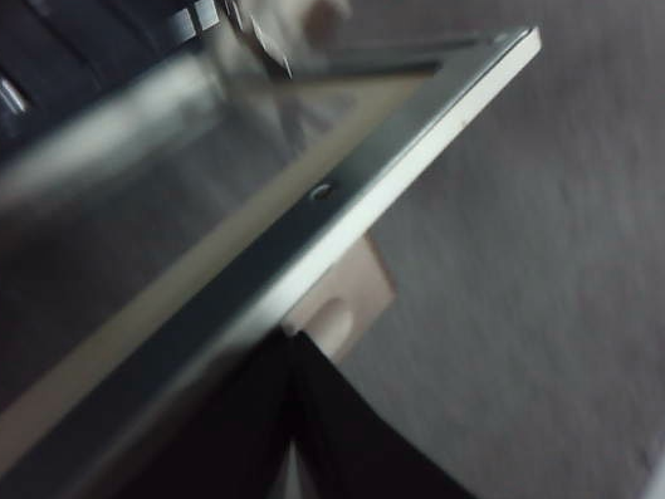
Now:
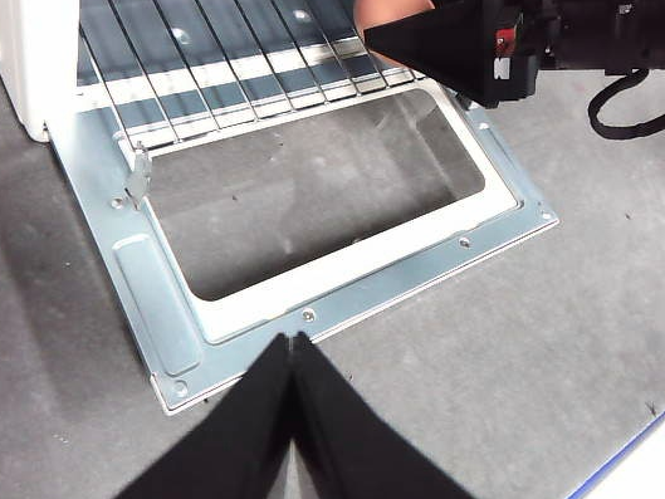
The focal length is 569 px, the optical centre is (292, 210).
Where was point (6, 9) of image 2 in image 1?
out of view
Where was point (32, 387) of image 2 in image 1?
out of view
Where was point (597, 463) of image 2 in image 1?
out of view
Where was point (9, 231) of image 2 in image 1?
out of view
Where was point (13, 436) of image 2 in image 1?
out of view
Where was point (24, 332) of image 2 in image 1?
out of view
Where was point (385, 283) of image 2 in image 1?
out of view
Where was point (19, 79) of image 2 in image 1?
out of view
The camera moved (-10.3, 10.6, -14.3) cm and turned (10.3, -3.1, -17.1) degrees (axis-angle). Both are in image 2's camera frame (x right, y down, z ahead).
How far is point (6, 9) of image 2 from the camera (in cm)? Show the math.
Same point in image 1: out of view, so can't triangulate
Estimated depth ≈ 24.5 cm
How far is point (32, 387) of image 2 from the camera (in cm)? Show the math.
Same point in image 1: out of view, so can't triangulate
Estimated depth ≈ 28.1 cm
